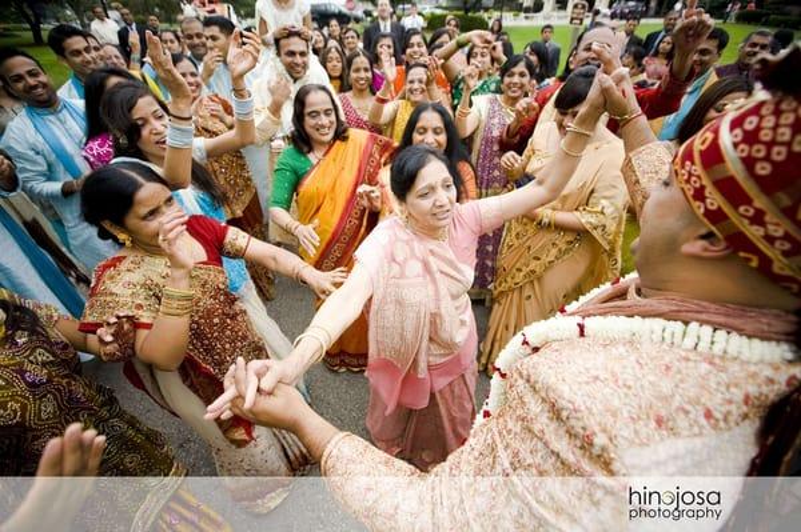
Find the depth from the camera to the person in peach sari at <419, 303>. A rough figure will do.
148cm
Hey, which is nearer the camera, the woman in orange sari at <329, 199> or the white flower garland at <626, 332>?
the white flower garland
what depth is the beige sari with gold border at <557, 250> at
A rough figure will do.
202cm
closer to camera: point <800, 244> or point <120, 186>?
point <800, 244>
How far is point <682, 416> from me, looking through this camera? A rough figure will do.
71cm
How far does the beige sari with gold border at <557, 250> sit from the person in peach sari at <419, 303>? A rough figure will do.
83cm
